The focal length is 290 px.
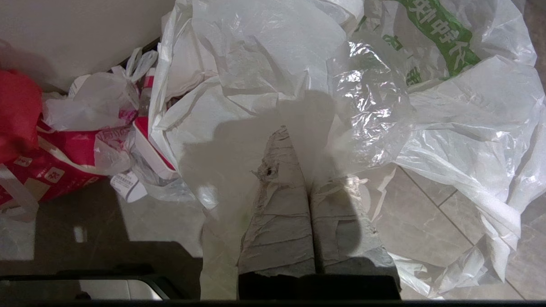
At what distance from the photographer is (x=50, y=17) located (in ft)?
1.98

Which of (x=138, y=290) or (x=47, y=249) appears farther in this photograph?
(x=47, y=249)

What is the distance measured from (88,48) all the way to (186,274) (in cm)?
58.9

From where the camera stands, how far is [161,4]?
0.74m

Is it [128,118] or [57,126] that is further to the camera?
[128,118]

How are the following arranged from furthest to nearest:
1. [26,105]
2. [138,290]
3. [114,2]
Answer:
[114,2] → [26,105] → [138,290]

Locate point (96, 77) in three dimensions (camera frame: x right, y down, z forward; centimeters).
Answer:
(-41.3, -17.8, 68.4)

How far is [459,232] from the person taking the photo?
2.160 ft

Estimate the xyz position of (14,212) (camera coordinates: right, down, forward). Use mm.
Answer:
(-527, 121, 596)

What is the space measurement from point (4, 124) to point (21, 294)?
0.29 metres

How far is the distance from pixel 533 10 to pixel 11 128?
129.4 cm

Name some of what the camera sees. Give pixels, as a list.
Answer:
- trash bag (438,106)

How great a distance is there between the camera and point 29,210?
0.59m

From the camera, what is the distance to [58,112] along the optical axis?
572 mm

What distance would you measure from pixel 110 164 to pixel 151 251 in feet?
0.74

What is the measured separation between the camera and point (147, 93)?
0.74m

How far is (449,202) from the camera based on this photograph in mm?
676

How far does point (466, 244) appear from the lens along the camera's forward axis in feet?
2.13
